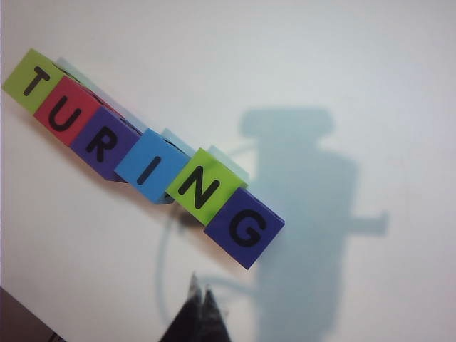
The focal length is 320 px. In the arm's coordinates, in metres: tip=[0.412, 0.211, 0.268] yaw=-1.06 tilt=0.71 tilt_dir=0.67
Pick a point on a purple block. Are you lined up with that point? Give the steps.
Purple block: pixel (244, 226)
Going straight down, the gripper lands at: (253, 247)
Offset right in the picture ≈ -0.007 m
Offset up in the picture ≈ 0.018 m
Picture right, in the arm's axes = (cos(yaw), sin(yaw)) = (cos(-1.06), sin(-1.06)) = (0.489, -0.872)
Picture up, in the arm's axes = (-sin(yaw), cos(yaw)) = (0.872, 0.489)
Move = offset right × picture right + offset up × picture up = -0.007 × (0.489, -0.872) + 0.018 × (0.872, 0.489) = (0.012, 0.015) m
Goal = tip + move = (0.412, 0.211) + (0.012, 0.015) = (0.424, 0.226) m
Length of the move = √(0.012² + 0.015²) = 0.019 m
Lined up (within 0.02 m)? 0.019 < 0.02, so yes
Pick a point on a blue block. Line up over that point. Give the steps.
Blue block: pixel (152, 164)
Going straight down, the gripper lands at: (253, 247)
Offset right in the picture ≈ -0.091 m
Offset up in the picture ≈ 0.071 m
Picture right, in the arm's axes = (cos(yaw), sin(yaw)) = (cos(-1.06), sin(-1.06)) = (0.489, -0.872)
Picture up, in the arm's axes = (-sin(yaw), cos(yaw)) = (0.872, 0.489)
Move = offset right × picture right + offset up × picture up = -0.091 × (0.489, -0.872) + 0.071 × (0.872, 0.489) = (0.017, 0.114) m
Goal = tip + move = (0.412, 0.211) + (0.017, 0.114) = (0.429, 0.325) m
Length of the move = √(0.017² + 0.114²) = 0.115 m
Lined up before moving (within 0.02 m)? 0.115 ≥ 0.02, so no
